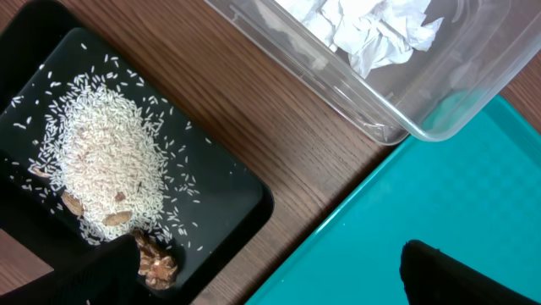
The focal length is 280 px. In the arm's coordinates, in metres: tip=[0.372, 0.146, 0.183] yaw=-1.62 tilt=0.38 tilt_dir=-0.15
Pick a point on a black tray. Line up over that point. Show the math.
Black tray: at (44, 36)
Where the gripper would land: (263, 171)
Offset right in the picture ≈ -0.203 m
Offset up in the picture ≈ 0.126 m
Picture right, in the arm's axes = (cos(yaw), sin(yaw)) = (cos(-1.62), sin(-1.62)) = (-0.049, -0.999)
Picture up, in the arm's axes = (-sin(yaw), cos(yaw)) = (0.999, -0.049)
Move = offset right * picture right + offset up * picture up = -0.203 * (-0.049, -0.999) + 0.126 * (0.999, -0.049) = (0.136, 0.197) m
New position = tip + move = (0.372, 0.146) + (0.136, 0.197) = (0.508, 0.343) m
Length of the move = sqrt(0.136^2 + 0.197^2) = 0.239 m
Lined up already (within 0.02 m)? 0.239 >= 0.02, so no
